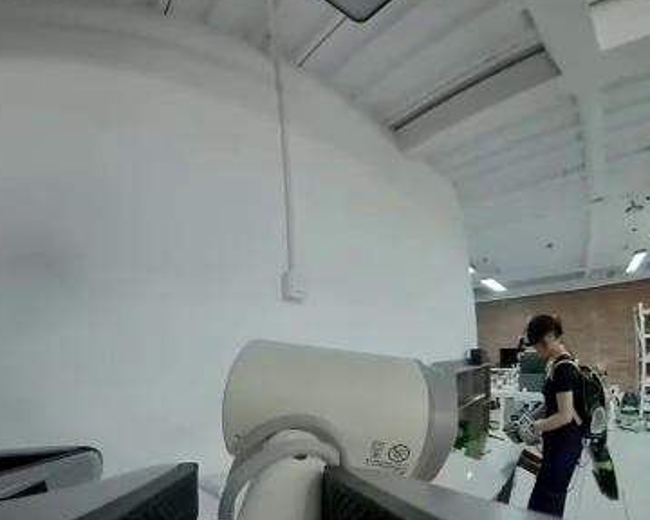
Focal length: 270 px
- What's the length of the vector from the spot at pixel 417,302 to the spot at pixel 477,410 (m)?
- About 0.87 meters.
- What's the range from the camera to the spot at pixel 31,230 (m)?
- About 0.43 meters.
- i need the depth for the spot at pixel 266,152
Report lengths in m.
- About 1.03 meters.
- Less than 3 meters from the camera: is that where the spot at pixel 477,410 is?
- Yes.
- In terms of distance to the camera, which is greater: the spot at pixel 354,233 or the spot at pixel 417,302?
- The spot at pixel 417,302.
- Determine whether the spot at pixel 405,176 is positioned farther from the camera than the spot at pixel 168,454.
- Yes.
